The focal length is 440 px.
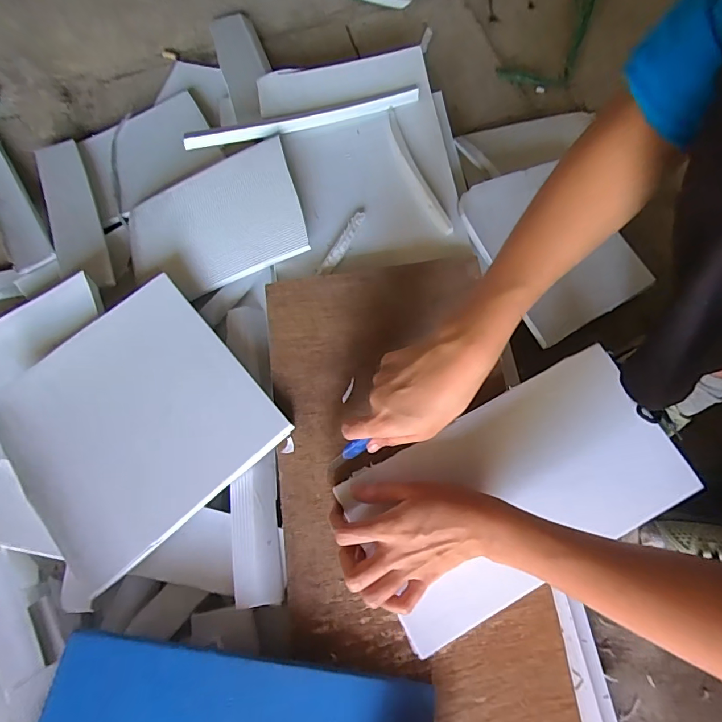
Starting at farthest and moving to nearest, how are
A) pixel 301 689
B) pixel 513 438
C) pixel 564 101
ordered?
pixel 564 101 > pixel 513 438 > pixel 301 689

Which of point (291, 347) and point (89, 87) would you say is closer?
point (291, 347)

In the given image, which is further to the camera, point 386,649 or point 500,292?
point 386,649

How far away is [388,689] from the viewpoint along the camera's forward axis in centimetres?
34.5

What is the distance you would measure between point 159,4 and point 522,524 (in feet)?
3.120

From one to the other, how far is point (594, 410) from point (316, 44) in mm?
705

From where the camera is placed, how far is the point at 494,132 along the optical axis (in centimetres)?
59.9

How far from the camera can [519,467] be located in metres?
0.396

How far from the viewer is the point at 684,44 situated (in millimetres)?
233

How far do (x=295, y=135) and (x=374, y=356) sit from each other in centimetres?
30.4

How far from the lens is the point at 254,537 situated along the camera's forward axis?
386mm

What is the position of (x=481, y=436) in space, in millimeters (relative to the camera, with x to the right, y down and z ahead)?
(110, 69, 400)

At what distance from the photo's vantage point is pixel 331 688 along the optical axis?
340 mm

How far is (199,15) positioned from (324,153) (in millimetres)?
426

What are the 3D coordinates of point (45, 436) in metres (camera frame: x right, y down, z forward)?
(-0.295, 0.070, 0.407)

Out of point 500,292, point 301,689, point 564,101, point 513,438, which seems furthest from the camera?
point 564,101

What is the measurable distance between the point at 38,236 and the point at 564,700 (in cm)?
73.6

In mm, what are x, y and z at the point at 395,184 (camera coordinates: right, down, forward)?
(40, -205, 505)

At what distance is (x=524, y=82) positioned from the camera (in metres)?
0.646

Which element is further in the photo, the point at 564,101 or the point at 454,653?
the point at 564,101

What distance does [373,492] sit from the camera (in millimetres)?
376

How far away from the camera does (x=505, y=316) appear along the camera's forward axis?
30.0 cm

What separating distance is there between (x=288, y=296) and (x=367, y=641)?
1.061ft
